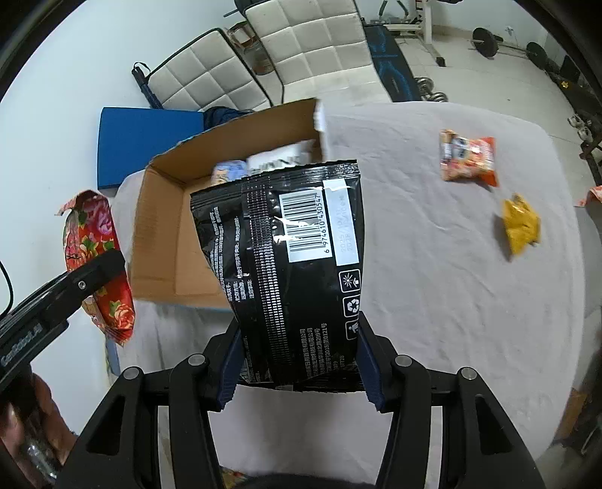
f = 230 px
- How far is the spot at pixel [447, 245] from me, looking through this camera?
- 26.8 cm
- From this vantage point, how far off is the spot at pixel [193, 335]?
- 37.2 cm
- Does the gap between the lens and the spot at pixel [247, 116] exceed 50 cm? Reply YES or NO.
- NO
